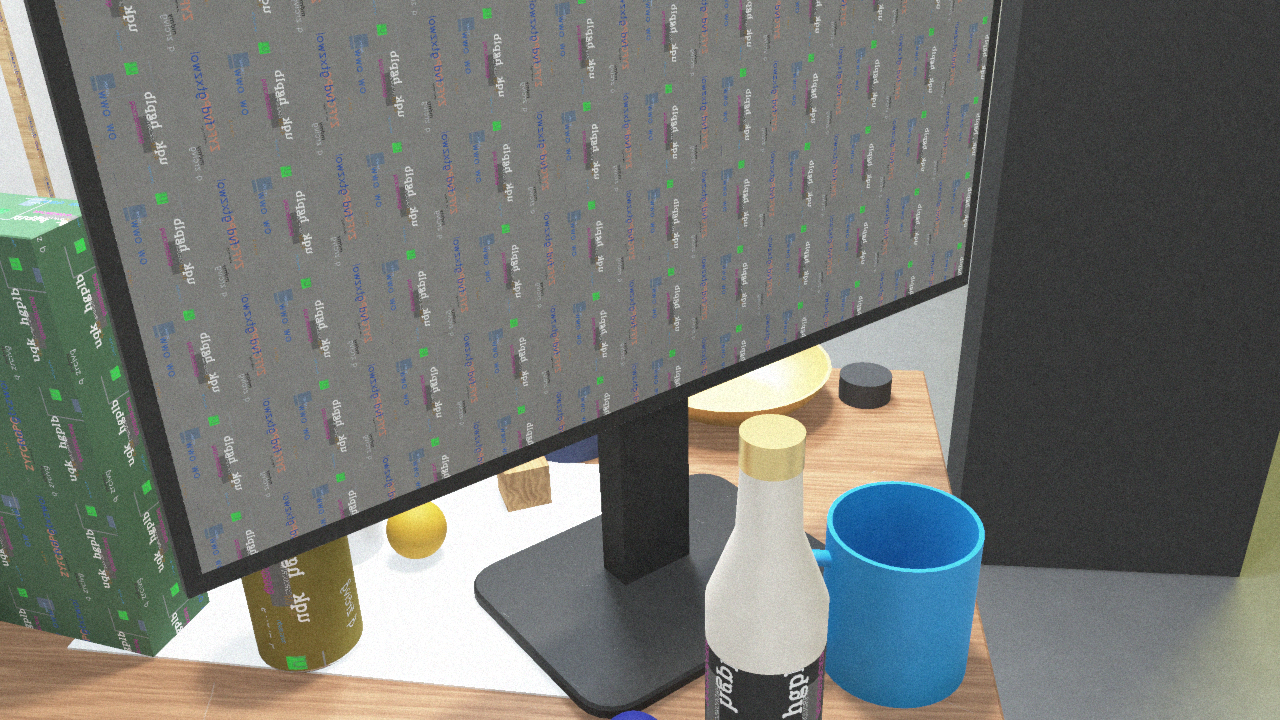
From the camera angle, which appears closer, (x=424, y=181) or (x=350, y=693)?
(x=424, y=181)

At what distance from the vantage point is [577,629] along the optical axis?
714 millimetres

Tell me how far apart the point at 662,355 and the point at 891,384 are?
1.189ft

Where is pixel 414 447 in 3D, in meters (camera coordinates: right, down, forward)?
(-0.119, 0.046, 0.594)

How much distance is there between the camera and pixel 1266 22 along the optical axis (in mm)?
1575

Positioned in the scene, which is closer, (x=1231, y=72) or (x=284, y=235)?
(x=284, y=235)

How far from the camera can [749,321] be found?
28.23 inches

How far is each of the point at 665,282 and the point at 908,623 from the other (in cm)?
23.9

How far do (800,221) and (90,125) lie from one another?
0.42 metres

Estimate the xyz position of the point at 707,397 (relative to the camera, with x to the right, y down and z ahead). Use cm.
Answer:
(6.0, 3.3, 99.1)

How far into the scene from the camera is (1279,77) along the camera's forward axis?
5.273ft

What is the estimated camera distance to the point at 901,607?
629 millimetres

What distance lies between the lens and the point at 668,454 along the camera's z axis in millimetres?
731

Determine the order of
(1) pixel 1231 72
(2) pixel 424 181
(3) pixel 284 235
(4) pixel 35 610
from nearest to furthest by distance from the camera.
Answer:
(3) pixel 284 235, (2) pixel 424 181, (4) pixel 35 610, (1) pixel 1231 72

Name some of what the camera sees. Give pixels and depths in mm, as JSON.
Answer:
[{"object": "block", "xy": [526, 485], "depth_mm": 842}, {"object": "monitor", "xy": [501, 261], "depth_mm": 585}]

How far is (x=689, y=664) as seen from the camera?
68.4 cm

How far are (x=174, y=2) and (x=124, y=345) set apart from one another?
0.14m

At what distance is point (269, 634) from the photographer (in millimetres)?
684
